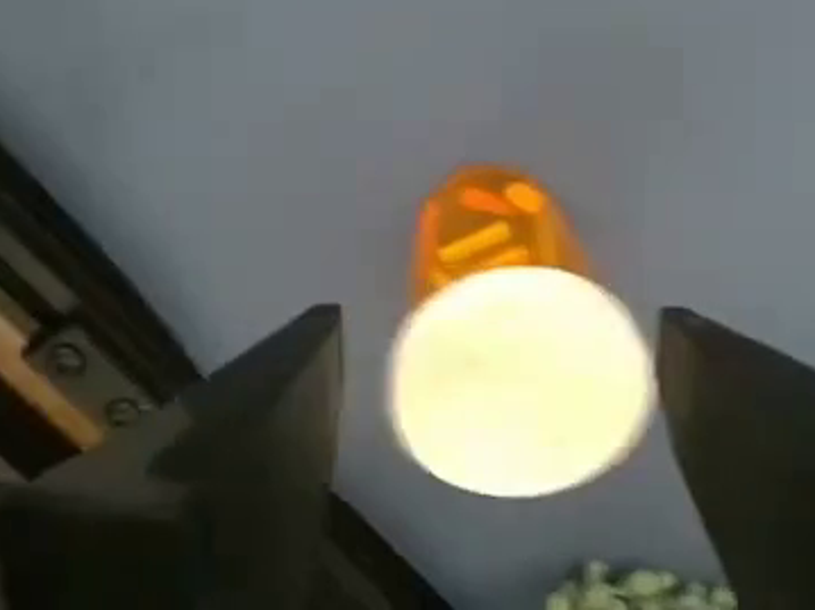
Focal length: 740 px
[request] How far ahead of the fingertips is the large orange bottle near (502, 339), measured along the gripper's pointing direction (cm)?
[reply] 1.2 centimeters
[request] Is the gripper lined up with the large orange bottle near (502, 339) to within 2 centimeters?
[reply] yes
